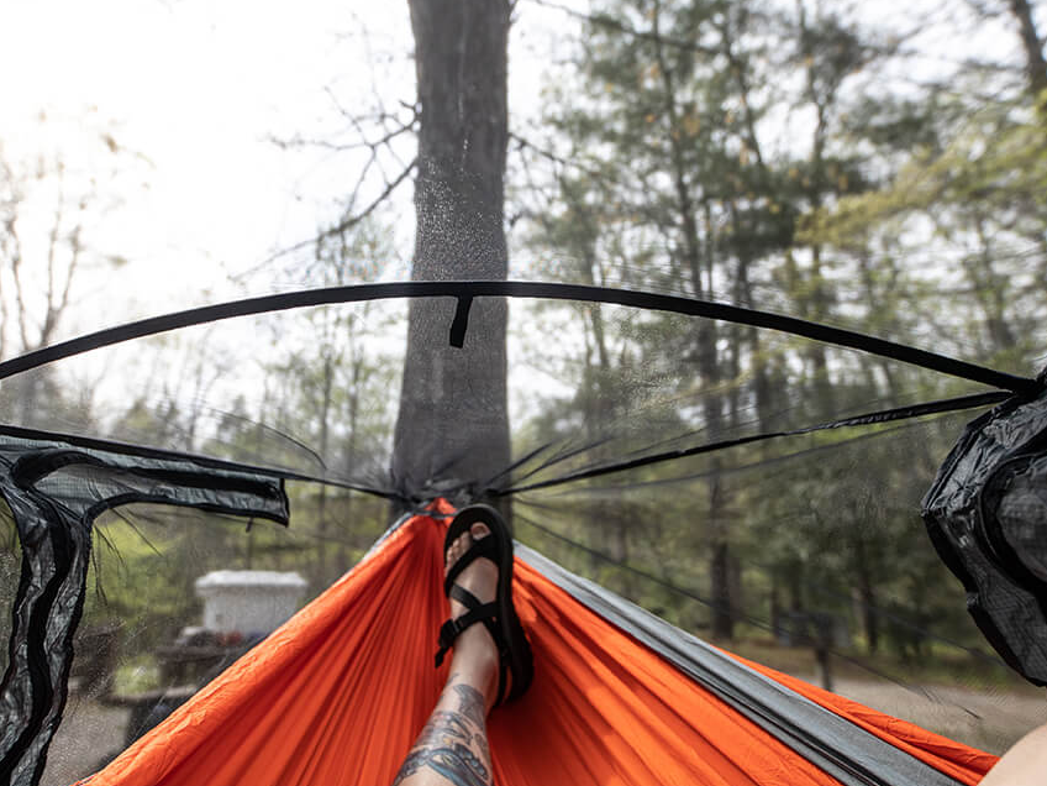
Could you tell me the width of the black sandal?
Answer: 9.1 centimetres
How far are the black sandal at [490, 609] and the black ridgeline arc pole at [464, 297] from each other?
Answer: 46.8 centimetres
Say the depth of the black ridgeline arc pole.
Answer: 64.6 centimetres
